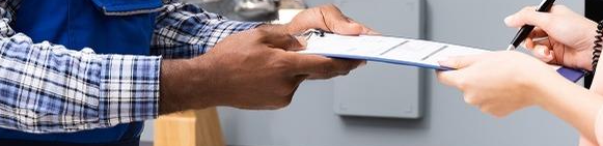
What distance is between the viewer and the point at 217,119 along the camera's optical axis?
8.22 feet

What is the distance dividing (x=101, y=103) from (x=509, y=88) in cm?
39

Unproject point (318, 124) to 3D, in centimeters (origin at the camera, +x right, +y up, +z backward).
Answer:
(3, -10, -256)

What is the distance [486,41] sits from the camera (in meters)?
2.41

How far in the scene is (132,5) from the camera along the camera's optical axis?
1488 mm

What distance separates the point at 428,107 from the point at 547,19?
3.09 feet

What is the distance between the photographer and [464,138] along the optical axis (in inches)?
97.4

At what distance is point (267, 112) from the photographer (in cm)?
257

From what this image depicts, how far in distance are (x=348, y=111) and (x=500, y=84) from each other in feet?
4.21

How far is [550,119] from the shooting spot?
2.41 m

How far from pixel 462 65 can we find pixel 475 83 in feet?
0.15

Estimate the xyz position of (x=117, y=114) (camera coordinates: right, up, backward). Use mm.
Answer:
(-176, -40, -1347)

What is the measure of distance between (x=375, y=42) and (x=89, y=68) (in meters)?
0.29

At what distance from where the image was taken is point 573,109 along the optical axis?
116 cm

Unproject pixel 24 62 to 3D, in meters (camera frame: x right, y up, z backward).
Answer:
(-0.26, 0.01, -1.32)

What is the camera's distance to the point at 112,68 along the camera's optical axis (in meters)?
1.35

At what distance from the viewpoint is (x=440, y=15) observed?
244cm

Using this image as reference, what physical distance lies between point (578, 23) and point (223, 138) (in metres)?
1.13
